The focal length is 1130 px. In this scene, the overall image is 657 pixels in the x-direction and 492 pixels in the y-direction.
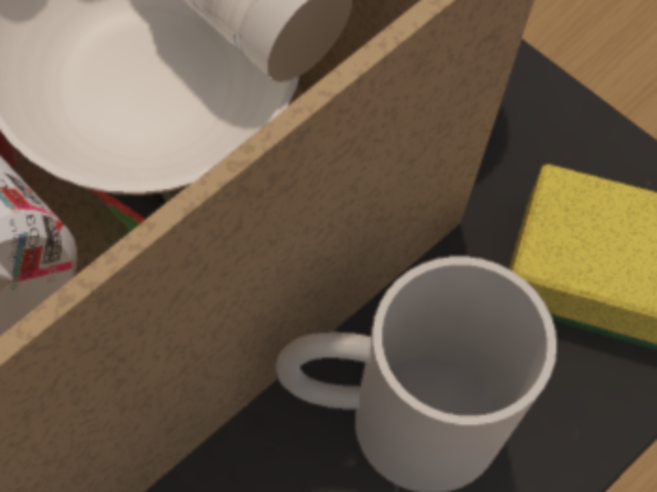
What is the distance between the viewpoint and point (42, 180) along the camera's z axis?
575 mm

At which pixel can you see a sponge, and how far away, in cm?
[629,260], 53.0 cm

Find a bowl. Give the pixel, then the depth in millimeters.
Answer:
[115,68], 481 millimeters

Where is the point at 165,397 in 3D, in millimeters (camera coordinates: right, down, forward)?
(-63, 59, 435)

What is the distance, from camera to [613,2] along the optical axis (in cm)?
171.0

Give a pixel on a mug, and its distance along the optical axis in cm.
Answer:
[446,361], 54.0 cm

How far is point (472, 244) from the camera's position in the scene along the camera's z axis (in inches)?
22.47

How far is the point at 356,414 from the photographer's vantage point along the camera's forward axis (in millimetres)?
522

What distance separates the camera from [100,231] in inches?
22.19

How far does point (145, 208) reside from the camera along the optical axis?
48.4 cm

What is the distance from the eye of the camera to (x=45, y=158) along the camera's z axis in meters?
0.44

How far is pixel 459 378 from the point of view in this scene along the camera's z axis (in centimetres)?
53.7
